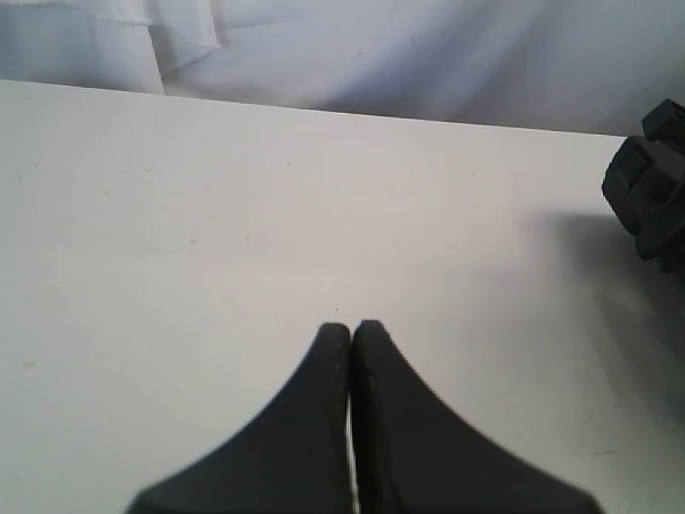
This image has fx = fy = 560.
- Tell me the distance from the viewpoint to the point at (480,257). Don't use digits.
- forty-five centimetres
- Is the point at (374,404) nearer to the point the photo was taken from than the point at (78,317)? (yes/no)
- yes
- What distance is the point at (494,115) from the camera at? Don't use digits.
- eighty-six centimetres
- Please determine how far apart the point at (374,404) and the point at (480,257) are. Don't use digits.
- thirty-eight centimetres
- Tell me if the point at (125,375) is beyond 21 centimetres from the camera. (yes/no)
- yes
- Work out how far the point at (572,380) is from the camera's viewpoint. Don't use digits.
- thirty-five centimetres
